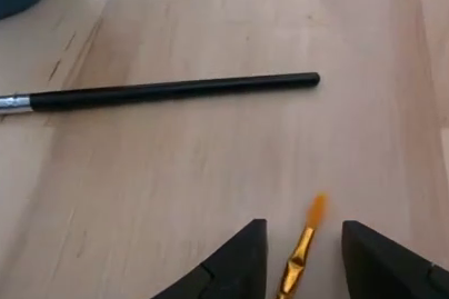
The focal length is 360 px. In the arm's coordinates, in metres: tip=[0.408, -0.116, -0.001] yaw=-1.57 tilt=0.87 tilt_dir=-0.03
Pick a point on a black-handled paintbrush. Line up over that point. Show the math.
Black-handled paintbrush: at (170, 88)
Spot straight below the gripper: (304, 243)
Offset right in the image ≈ -0.049 m
Offset up in the image ≈ 0.059 m
Image right, in the arm's axes = (cos(yaw), sin(yaw)) = (cos(-1.57), sin(-1.57)) = (0.001, -1.000)
Image up, in the arm's axes = (-sin(yaw), cos(yaw)) = (1.000, 0.001)
Move = offset right * image right + offset up * image up = -0.049 * (0.001, -1.000) + 0.059 * (1.000, 0.001) = (0.059, 0.049) m
Target = tip + move = (0.408, -0.116) + (0.059, 0.049) = (0.467, -0.067) m
Distance to move = sqrt(0.059^2 + 0.049^2) = 0.077 m
Lined up before the move (within 0.02 m)? 0.077 >= 0.02, so no
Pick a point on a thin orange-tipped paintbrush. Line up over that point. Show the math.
Thin orange-tipped paintbrush: at (296, 259)
Spot straight below the gripper: (304, 243)
Offset right in the image ≈ -0.003 m
Offset up in the image ≈ -0.005 m
Image right, in the arm's axes = (cos(yaw), sin(yaw)) = (cos(-1.57), sin(-1.57)) = (0.001, -1.000)
Image up, in the arm's axes = (-sin(yaw), cos(yaw)) = (1.000, 0.001)
Move = offset right * image right + offset up * image up = -0.003 * (0.001, -1.000) + (-0.005) * (1.000, 0.001) = (-0.005, 0.003) m
Target = tip + move = (0.408, -0.116) + (-0.005, 0.003) = (0.403, -0.113) m
Distance to move = sqrt((-0.005)^2 + 0.003^2) = 0.006 m
Lined up before the move (within 0.02 m)? 0.006 < 0.02, so yes
